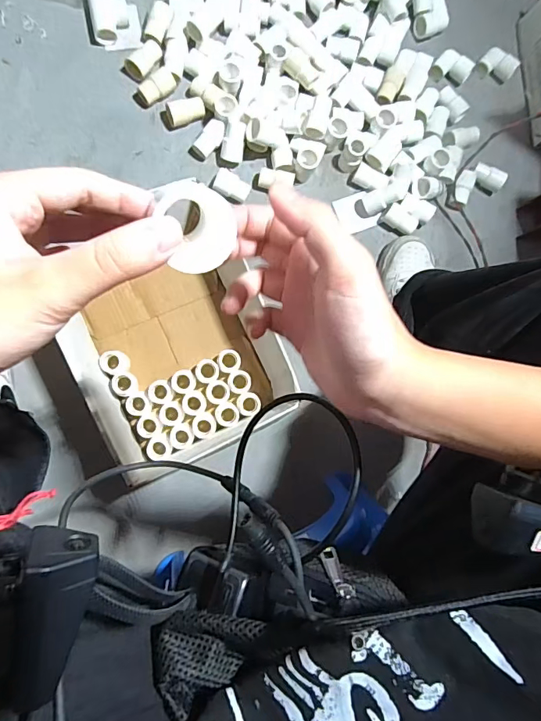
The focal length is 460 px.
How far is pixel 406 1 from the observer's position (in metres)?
0.65

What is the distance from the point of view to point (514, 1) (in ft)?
2.30

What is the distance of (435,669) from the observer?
0.721 feet

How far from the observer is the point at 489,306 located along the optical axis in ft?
1.21

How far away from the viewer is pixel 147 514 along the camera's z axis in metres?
0.60

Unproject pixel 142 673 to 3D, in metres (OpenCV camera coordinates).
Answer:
(-0.077, 0.189, 0.280)

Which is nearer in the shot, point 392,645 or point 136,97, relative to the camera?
point 392,645

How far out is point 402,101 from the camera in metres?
0.65

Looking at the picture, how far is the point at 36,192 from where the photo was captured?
17.1 centimetres

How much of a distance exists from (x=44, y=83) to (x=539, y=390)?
0.71m

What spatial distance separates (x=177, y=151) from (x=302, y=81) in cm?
20.0

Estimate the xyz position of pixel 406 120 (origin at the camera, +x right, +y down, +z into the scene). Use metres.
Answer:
(0.199, -0.352, 0.659)

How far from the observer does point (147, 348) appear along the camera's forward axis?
627 millimetres

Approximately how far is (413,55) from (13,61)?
1.839ft

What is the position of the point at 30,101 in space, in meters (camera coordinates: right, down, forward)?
(-0.324, -0.352, 0.613)

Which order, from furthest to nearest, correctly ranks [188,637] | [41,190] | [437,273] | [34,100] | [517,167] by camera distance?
[517,167]
[34,100]
[437,273]
[188,637]
[41,190]

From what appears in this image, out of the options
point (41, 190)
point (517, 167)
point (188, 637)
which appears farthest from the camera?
point (517, 167)

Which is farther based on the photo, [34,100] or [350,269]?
[34,100]

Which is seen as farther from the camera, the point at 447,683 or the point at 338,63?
the point at 338,63

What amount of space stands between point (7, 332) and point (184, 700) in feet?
0.84

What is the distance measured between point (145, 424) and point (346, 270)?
0.47 m

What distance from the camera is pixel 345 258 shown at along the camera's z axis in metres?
0.18

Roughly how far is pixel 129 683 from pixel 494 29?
0.92 m
